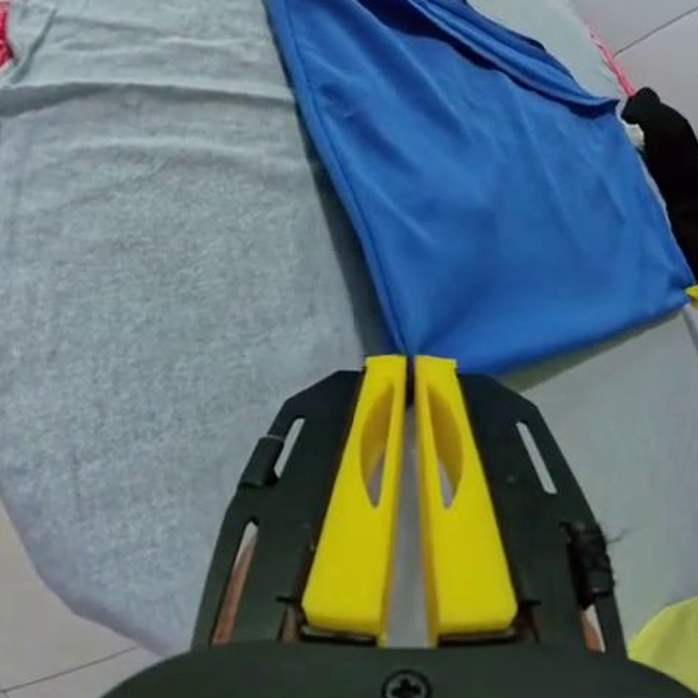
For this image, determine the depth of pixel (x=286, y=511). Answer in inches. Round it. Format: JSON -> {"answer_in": 3}
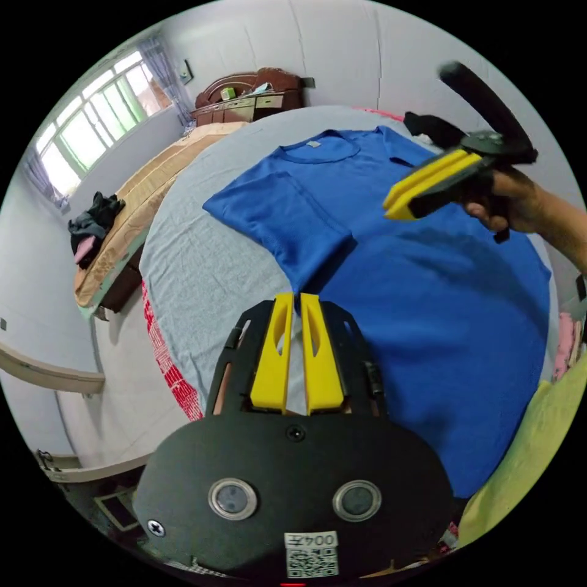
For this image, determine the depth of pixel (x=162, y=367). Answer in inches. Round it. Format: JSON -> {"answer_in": 7}
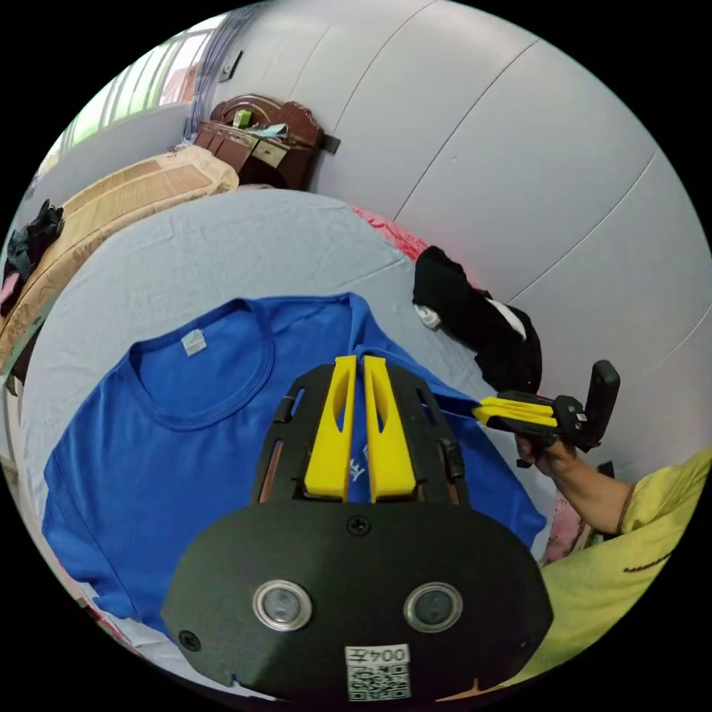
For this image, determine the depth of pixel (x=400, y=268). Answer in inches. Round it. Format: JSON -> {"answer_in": 18}
